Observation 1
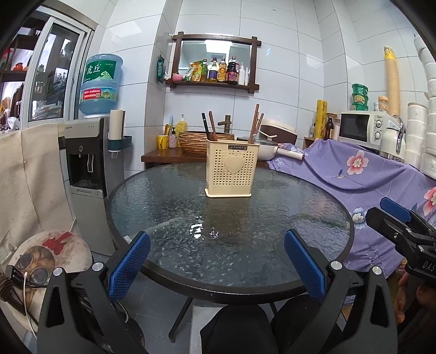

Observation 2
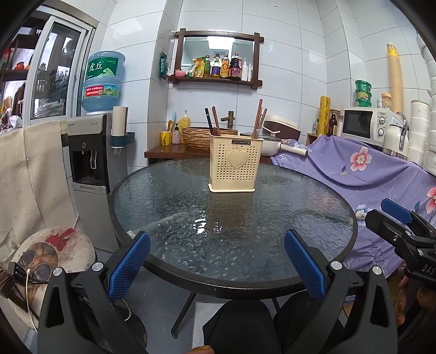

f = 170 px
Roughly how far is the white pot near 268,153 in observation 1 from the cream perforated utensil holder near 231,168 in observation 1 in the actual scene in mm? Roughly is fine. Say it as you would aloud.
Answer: Six hundred thirty millimetres.
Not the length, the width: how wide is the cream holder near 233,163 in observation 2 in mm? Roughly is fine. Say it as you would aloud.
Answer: One hundred thirty-six millimetres.
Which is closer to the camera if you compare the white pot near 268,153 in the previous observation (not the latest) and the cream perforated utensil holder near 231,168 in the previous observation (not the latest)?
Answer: The cream perforated utensil holder.
